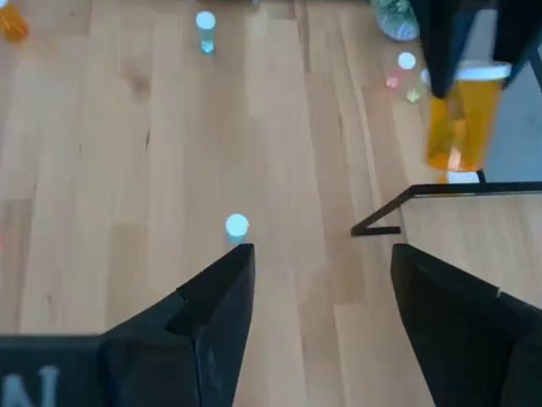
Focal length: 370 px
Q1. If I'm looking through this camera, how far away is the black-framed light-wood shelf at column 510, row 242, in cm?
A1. 37.7 centimetres

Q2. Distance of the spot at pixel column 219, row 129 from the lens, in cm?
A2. 54.0 centimetres

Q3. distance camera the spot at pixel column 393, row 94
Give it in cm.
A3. 60.2 centimetres

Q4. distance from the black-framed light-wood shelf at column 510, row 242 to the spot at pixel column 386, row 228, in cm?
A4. 16.7 centimetres

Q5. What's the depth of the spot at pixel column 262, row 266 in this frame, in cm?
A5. 48.4 centimetres

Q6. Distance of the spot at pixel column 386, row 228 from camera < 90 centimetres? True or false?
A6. true

